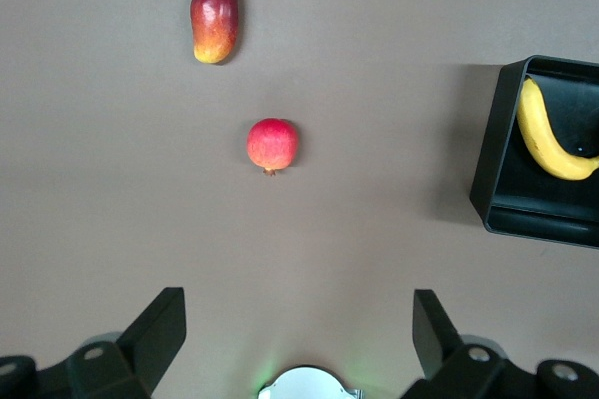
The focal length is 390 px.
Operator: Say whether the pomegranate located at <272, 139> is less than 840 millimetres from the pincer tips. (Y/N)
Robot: Y
